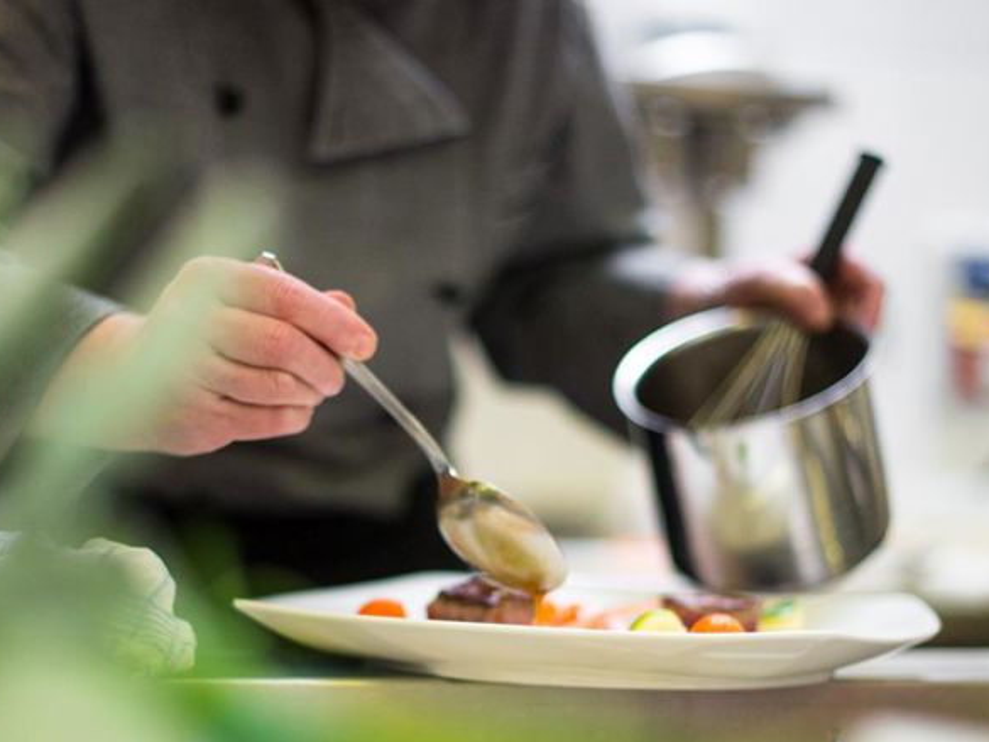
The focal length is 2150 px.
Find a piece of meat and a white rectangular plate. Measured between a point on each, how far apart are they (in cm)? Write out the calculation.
Piece of meat: at (482, 604), depth ≈ 102.4 cm
White rectangular plate: at (592, 648), depth ≈ 95.4 cm
Offset in the image plane ≈ 5.0 cm
Depth offset = 102.4 - 95.4 = 7.0 cm
Distance = sqrt(offset in the image plane^2 + depth offset^2) = sqrt(5.0^2 + 7.0^2) = 8.6 cm
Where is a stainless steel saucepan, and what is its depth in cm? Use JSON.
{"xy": [763, 458], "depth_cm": 116.8}
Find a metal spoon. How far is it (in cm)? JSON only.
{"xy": [470, 502], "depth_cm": 106.7}
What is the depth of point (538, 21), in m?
1.557
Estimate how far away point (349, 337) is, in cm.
94.7
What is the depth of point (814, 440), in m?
1.162
